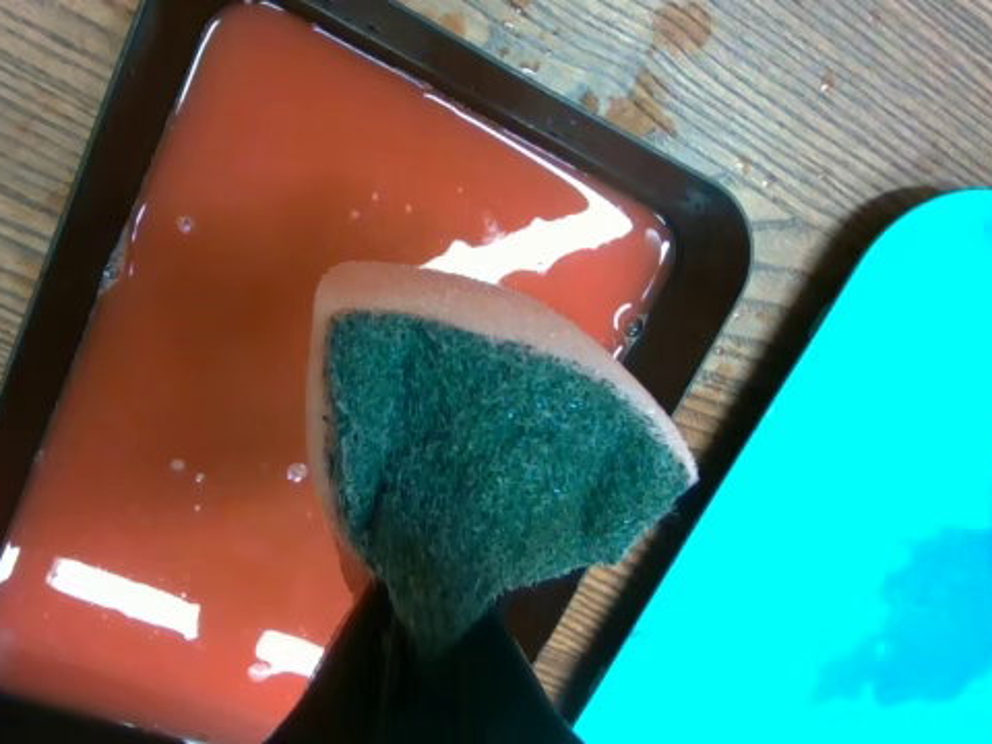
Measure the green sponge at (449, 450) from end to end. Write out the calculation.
Physical size: about 3.5 cm
Endpoints: (338, 508), (596, 376)
Apparent size = sqrt((596 - 338)^2 + (508 - 376)^2) = 290 px
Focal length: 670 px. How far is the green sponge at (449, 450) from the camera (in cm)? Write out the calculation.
Distance from the camera = focal length * physical size / apparent size = 670 * 3.5 / 290 = 8.1 cm
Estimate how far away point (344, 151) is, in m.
0.214
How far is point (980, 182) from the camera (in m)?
0.251
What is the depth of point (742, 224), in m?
0.198
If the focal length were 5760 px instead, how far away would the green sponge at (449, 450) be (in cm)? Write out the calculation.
Distance from the camera = focal length * physical size / apparent size = 5760 * 3.5 / 290 = 69.5 cm
